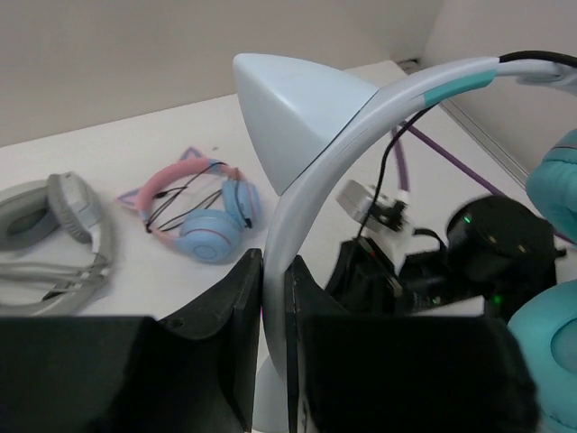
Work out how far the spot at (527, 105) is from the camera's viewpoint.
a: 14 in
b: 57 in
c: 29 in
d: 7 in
c
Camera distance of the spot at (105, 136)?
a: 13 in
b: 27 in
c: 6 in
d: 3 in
b
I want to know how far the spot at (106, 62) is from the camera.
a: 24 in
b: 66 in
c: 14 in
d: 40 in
a
